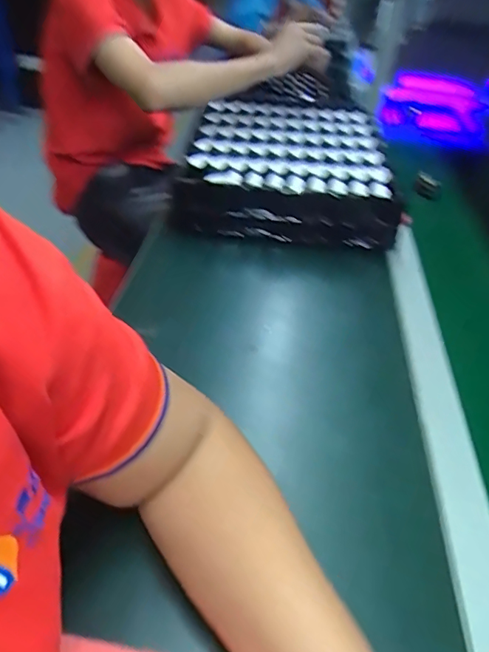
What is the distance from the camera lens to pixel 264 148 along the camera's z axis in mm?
814

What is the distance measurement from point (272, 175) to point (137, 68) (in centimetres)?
34.5

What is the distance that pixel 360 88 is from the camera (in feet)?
5.00

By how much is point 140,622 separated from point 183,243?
523mm

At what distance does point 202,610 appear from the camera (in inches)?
12.29

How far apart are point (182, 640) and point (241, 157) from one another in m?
0.66

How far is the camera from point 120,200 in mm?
1100

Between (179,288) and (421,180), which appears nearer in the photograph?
(179,288)

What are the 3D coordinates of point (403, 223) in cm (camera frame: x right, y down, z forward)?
(25.8, -16.6, 78.8)

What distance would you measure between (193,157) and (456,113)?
38.38 inches

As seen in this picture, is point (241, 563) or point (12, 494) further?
point (241, 563)

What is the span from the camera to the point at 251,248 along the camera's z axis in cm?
70.5

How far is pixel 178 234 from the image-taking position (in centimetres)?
73.4

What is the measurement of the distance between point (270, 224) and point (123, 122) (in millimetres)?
500

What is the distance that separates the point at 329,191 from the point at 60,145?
0.68 m

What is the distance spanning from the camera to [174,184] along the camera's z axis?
0.71 metres

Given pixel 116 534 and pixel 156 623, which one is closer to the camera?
pixel 156 623

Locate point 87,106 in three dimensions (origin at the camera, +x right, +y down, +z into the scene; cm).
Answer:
(-32.6, -45.6, 100.9)

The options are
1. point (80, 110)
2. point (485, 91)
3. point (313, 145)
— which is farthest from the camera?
point (485, 91)

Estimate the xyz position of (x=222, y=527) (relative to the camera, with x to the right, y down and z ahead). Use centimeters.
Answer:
(-1.4, 13.0, 31.3)

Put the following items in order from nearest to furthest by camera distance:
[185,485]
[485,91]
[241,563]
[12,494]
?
[12,494] → [241,563] → [185,485] → [485,91]

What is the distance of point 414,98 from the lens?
1332mm

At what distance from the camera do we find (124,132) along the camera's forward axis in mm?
1011
